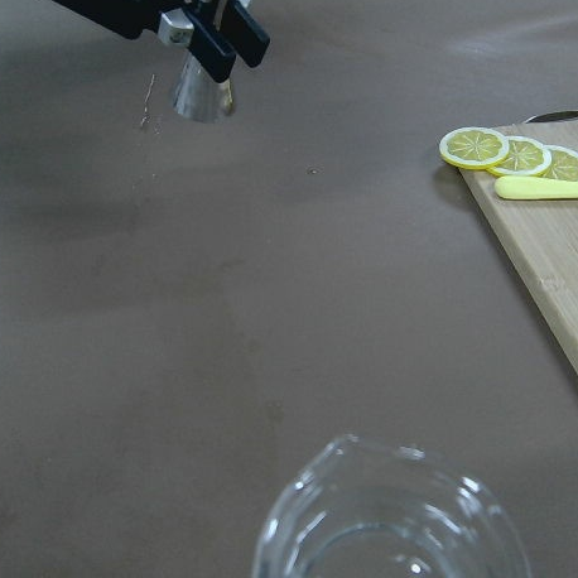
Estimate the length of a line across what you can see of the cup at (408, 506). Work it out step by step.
Real size ≈ 12.5 cm
Edges: (273, 506), (501, 506)
Size in the image = 501 − 273 = 228 px
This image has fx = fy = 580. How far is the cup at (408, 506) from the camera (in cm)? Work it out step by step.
Depth = focal length × real size ÷ size in the image = 580 × 12.5 ÷ 228 = 31.8 cm
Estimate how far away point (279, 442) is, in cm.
34.7
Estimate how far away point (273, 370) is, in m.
0.38
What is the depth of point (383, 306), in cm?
41.6
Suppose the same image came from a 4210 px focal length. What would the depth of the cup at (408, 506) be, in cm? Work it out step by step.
Depth = focal length × real size ÷ size in the image = 4210 × 12.5 ÷ 228 = 230.8 cm
